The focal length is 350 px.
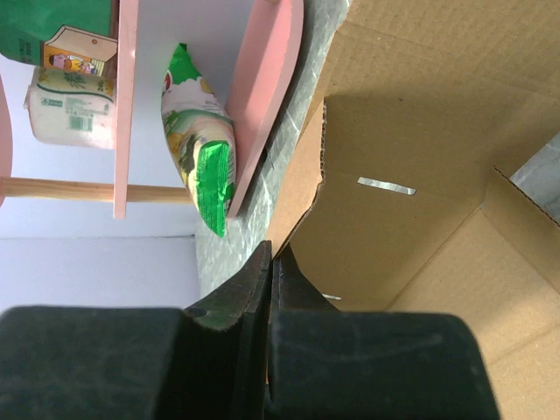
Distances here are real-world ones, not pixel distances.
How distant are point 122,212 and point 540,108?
49.1cm

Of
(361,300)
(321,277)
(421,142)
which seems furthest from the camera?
(361,300)

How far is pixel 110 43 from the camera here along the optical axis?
0.359 m

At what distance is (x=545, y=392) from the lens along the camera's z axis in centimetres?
15.4

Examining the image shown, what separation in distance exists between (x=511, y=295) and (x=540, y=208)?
0.044m

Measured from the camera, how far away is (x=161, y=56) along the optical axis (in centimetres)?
55.6

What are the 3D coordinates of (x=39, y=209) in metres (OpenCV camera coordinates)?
(-0.555, 0.003, 0.765)

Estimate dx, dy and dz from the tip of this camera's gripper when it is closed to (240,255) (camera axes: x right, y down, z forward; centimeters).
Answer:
(-7.2, 6.2, 42.7)

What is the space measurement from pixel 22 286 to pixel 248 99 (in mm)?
680

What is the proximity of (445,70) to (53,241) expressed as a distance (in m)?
0.955

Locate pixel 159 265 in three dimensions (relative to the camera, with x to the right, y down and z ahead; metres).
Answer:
(-0.332, 0.150, 0.898)

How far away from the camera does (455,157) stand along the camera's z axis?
16.4 centimetres

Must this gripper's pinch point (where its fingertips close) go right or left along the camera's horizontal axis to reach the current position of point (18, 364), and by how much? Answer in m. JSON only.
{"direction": "left", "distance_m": 0.019}

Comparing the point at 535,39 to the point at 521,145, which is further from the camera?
the point at 521,145

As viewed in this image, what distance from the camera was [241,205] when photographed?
578 mm

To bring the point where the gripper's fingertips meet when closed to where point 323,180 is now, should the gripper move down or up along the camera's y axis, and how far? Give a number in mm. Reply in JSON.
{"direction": "up", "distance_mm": 26}

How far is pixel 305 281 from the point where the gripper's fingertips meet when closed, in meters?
0.052

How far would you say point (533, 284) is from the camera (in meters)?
0.158

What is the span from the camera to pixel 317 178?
0.328 ft

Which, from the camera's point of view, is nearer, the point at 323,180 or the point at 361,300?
the point at 323,180

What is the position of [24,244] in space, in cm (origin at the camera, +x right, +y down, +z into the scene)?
(-62.1, 8.7, 80.8)

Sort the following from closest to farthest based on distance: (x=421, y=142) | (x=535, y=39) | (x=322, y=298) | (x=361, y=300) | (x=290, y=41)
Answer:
(x=322, y=298), (x=535, y=39), (x=421, y=142), (x=361, y=300), (x=290, y=41)

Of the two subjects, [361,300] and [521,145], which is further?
[361,300]

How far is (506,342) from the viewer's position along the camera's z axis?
6.70 inches

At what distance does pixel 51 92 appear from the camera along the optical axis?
410 mm

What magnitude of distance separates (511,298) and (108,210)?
2.796ft

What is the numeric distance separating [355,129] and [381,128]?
11 millimetres
